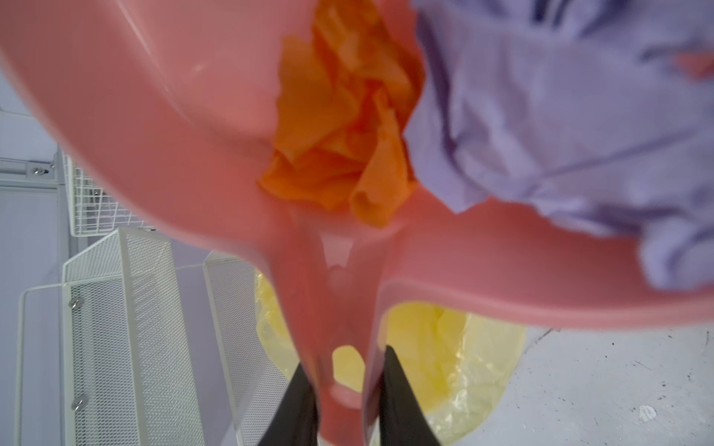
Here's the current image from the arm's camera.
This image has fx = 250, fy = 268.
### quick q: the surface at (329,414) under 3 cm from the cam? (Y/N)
N

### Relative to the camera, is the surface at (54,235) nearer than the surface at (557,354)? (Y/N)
N

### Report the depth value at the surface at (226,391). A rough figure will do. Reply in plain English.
40 cm or so.

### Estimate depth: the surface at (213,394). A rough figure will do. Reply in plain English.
It's 39 cm away.

